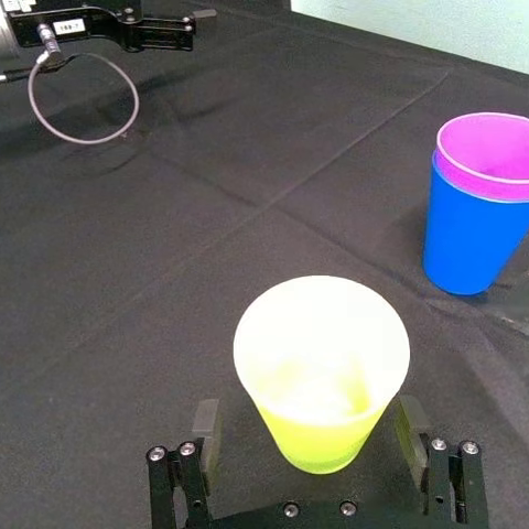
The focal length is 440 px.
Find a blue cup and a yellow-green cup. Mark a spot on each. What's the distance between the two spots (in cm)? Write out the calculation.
Blue cup: at (473, 231), depth: about 22.8 cm
Yellow-green cup: at (322, 347), depth: about 20.8 cm
Offset across the image: about 10.0 cm
Depth offset = 22.8 - 20.8 = 2.0 cm
Straight-line distance = sqrt(offset across the image^2 + depth offset^2) = sqrt(10.0^2 + 2.0^2) = 10.2 cm
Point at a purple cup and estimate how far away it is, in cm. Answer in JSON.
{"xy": [498, 157], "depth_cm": 25.0}
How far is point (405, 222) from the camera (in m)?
0.321
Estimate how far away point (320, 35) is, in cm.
57.1
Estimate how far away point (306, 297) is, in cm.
18.4
